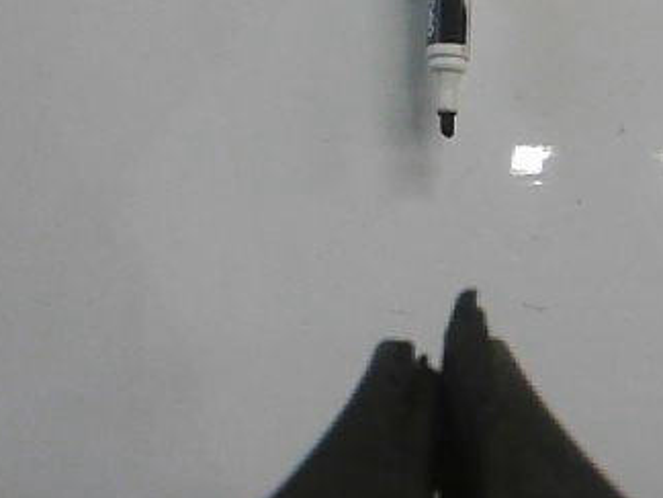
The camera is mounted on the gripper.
1. Find the real distance, not the image one, between the point at (545, 263) and the point at (89, 361).
16.5 centimeters.
2. Is the point at (545, 263) at less than 83 centimeters from the camera?
Yep.
3. How far off is the point at (598, 333) from whoever took this picture?
35.2 centimeters.
4. Distance of the point at (13, 451) from camera < 80 centimeters?
Yep.
5. what is distance of the point at (89, 361) to the camera
37.0 centimeters.
6. Is the point at (134, 128) at less than 20 centimeters from the camera?
Nope.
7. How far does the camera sit from the point at (197, 470)?
36.8 centimeters.
8. Measure how far the point at (136, 398) and the point at (197, 470) are from each other.
3.3 centimeters.
